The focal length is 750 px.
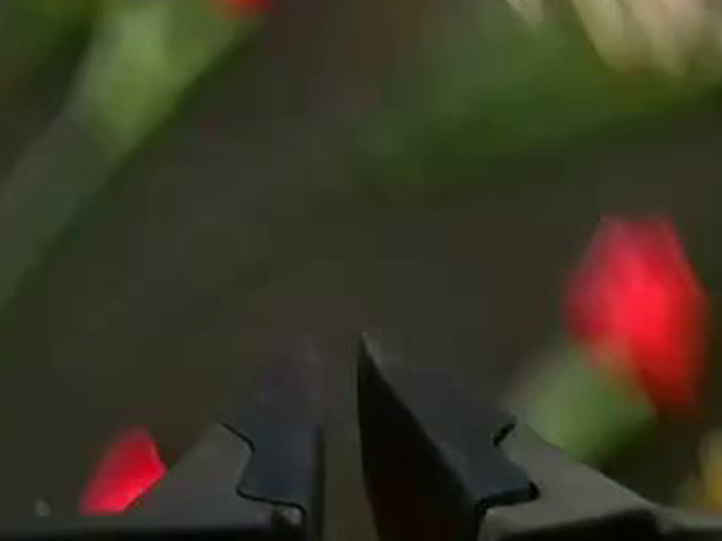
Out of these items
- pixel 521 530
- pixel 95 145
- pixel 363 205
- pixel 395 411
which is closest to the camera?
pixel 521 530

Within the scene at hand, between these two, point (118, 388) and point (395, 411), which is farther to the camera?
point (118, 388)

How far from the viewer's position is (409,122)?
0.325 m

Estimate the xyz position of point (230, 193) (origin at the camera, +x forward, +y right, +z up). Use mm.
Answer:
(345, -62, 36)

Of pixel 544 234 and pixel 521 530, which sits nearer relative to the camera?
pixel 521 530

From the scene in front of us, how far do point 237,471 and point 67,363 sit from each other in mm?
312

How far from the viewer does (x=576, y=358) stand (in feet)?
0.904

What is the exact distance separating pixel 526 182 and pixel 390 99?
72 millimetres

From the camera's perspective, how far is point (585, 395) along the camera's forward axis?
270 millimetres

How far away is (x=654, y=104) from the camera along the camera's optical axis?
29.3 cm

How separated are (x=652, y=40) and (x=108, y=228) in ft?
0.842

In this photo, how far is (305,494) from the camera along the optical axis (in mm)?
64

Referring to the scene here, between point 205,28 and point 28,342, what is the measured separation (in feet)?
0.603

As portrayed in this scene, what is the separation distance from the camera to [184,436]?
318 mm

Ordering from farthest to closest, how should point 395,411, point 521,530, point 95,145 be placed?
point 95,145
point 395,411
point 521,530

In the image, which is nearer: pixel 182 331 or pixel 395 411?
pixel 395 411

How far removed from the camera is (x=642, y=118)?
294 mm

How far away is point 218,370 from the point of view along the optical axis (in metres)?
0.321

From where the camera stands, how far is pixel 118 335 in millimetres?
344

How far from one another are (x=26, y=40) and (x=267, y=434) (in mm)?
430

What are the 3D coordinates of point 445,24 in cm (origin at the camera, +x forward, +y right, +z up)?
(33.2, 3.7, 10.9)

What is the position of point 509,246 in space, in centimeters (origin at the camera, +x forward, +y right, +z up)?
(29.6, 5.6, 1.0)

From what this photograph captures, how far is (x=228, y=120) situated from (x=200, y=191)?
0.038m
